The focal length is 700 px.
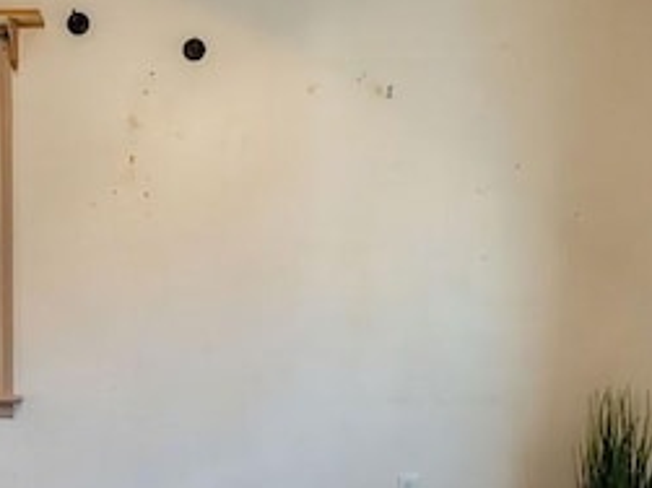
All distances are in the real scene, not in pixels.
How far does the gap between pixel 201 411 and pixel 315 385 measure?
0.47 m

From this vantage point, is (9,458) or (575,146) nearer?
(9,458)

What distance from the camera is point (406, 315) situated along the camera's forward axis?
2.95 m

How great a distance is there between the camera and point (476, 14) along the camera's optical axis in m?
3.03

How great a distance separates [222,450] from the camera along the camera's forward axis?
2778mm

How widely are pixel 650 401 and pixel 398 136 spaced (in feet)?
4.66

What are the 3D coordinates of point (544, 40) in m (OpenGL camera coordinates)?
(0.77, 0.76, -3.08)

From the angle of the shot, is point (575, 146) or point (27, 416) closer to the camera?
point (27, 416)

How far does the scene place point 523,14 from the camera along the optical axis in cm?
306

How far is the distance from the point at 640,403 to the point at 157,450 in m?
1.89

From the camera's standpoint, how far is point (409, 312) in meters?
2.96

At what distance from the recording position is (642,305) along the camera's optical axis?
313 cm

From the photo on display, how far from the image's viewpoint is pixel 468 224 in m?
3.01

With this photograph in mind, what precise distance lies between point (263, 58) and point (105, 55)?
625mm

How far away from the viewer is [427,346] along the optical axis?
2.96 m

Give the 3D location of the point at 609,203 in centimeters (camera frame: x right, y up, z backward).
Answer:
(102, 13, -311)

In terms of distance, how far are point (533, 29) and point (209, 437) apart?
202 cm

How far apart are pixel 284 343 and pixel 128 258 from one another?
2.35 feet

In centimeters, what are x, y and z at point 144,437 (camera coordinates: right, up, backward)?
(-74, -79, -271)

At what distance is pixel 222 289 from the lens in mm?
2796
